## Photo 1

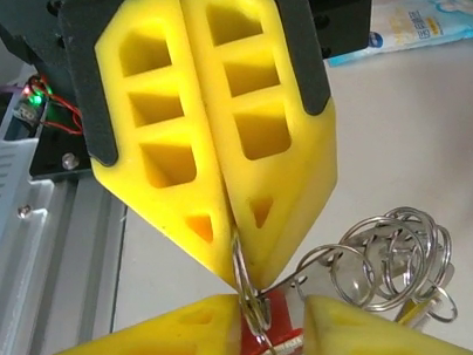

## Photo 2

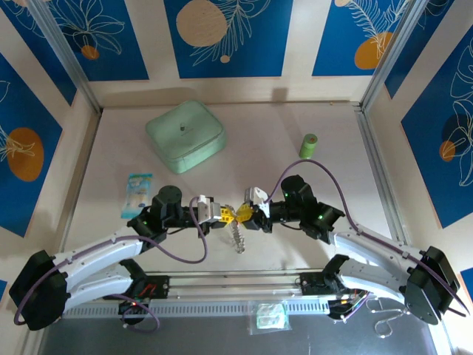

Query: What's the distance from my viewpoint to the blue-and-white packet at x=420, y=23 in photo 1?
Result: 42.6 centimetres or so.
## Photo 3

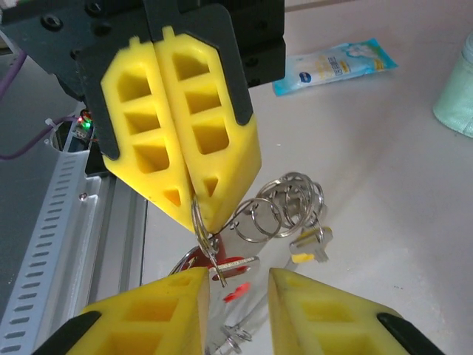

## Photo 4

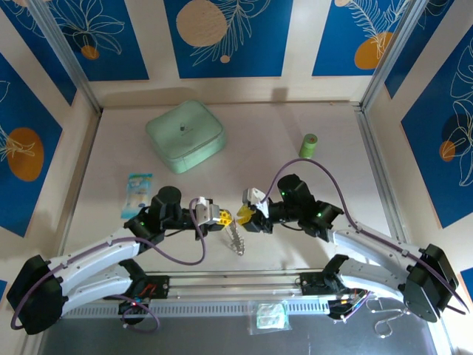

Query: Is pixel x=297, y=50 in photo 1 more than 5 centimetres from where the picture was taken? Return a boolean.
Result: True
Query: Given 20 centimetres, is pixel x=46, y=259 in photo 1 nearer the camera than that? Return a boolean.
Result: False
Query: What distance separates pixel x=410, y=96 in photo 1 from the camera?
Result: Depth: 38.9 centimetres.
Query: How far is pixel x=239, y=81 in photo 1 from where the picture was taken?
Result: Approximately 9.6 centimetres.
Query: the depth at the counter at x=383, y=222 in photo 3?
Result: I'd estimate 28.4 centimetres.
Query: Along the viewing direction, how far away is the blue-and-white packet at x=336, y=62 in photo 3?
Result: It's 42.5 centimetres away.
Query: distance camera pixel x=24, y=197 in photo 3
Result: It's about 35.9 centimetres away.
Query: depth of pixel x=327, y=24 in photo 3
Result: Close to 53.5 centimetres.
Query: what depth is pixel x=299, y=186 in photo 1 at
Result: 9.0 centimetres, roughly.
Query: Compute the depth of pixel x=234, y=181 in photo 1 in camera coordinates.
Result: I'd say 9.1 centimetres.
